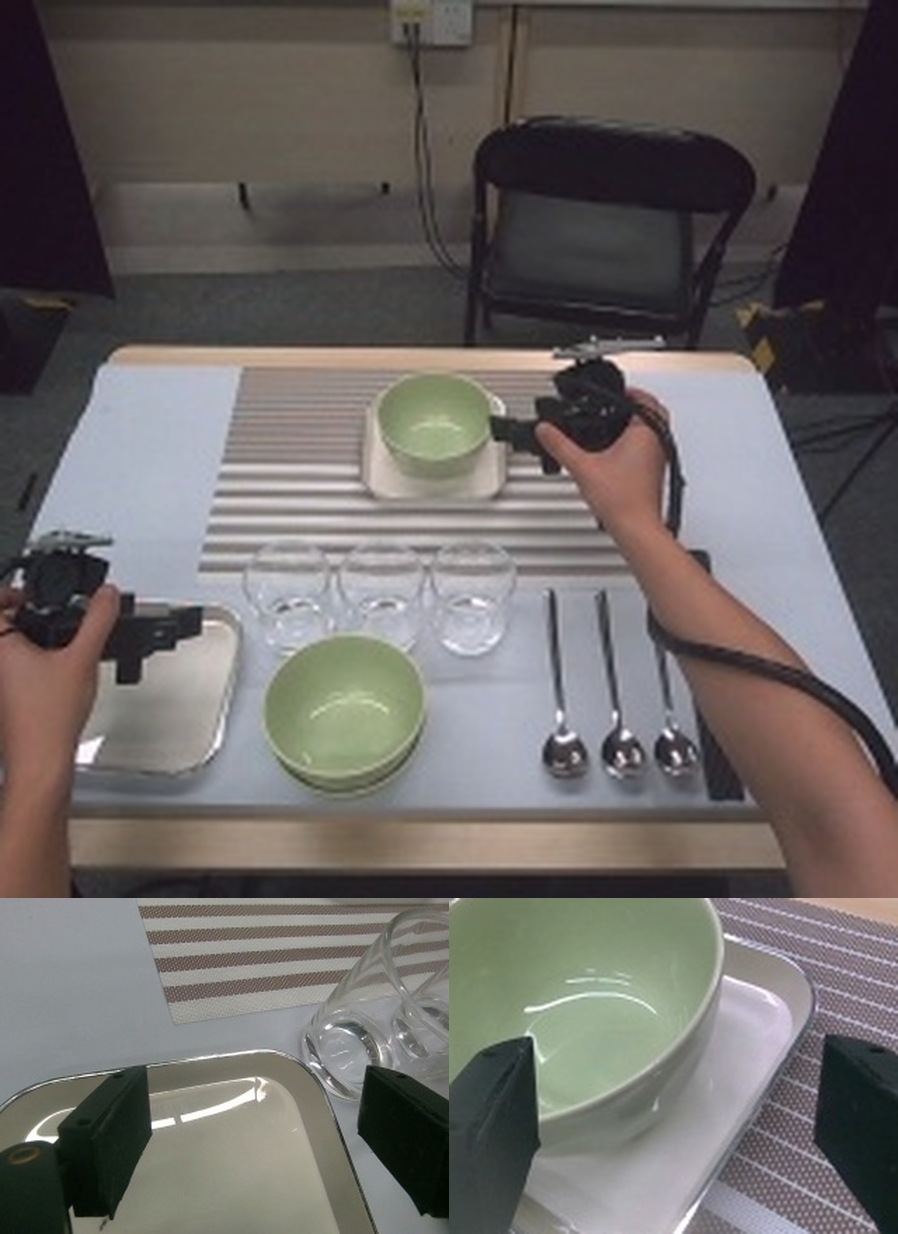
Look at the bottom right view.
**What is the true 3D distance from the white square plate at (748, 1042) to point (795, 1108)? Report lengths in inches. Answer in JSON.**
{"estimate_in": 1.3}

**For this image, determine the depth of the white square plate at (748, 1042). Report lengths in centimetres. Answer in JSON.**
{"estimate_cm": 21.7}

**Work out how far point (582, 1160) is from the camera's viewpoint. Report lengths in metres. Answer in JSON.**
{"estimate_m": 0.195}

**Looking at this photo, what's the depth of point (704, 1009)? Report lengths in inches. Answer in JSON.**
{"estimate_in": 5.7}

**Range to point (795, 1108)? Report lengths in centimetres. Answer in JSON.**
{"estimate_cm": 20.1}

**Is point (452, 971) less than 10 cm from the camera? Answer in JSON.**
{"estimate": false}

